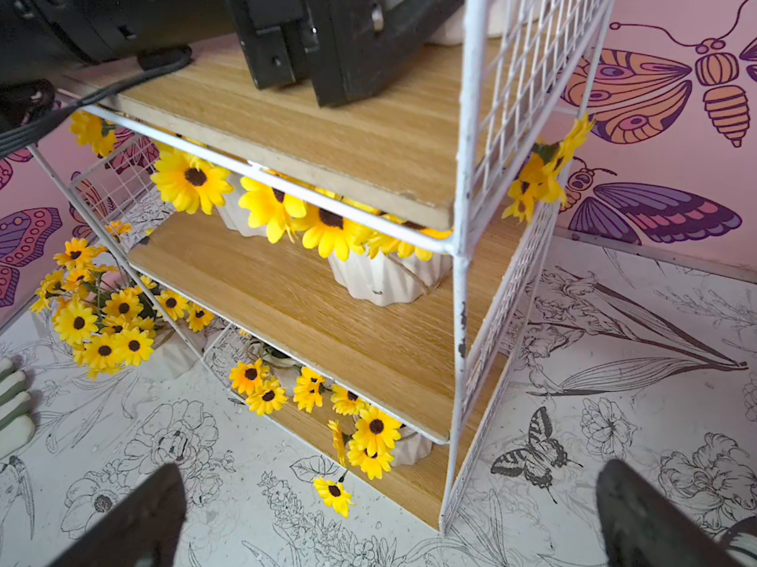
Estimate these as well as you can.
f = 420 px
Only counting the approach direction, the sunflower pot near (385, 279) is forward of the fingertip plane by 15.8 centimeters.
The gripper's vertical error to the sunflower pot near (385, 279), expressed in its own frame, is 4.2 centimeters down.
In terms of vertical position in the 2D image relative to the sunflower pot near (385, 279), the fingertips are further down.
